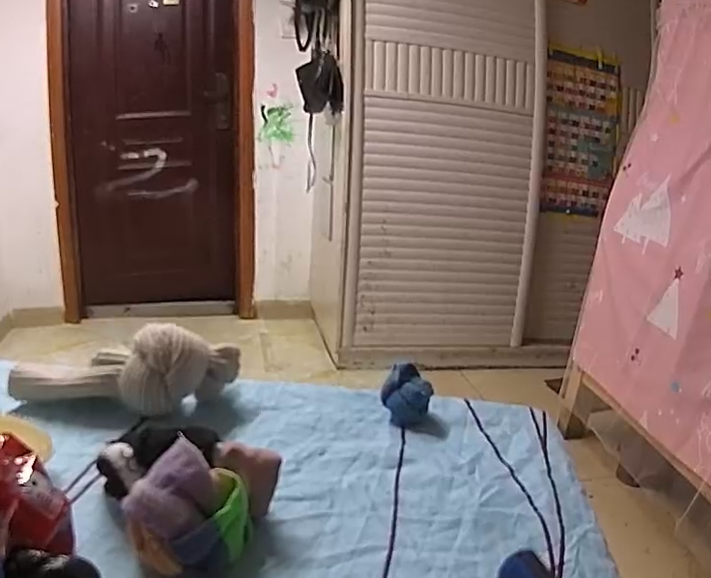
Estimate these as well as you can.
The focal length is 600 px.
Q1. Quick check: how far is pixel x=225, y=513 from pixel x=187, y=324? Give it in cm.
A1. Best guess: 249.8 centimetres.

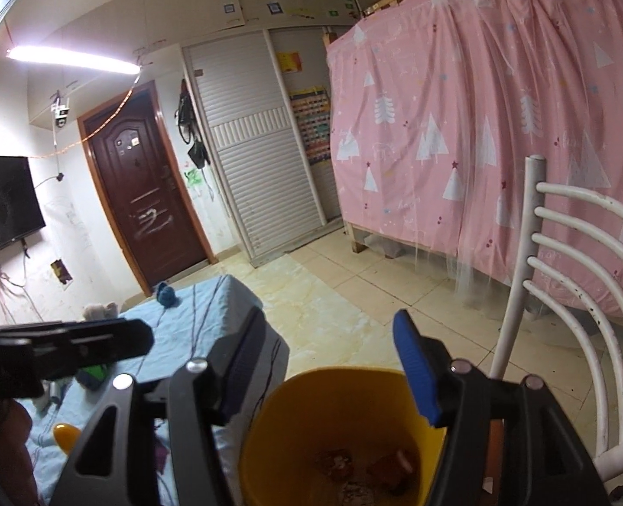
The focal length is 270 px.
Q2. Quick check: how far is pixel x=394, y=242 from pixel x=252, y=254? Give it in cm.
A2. Best guess: 119.2 centimetres.

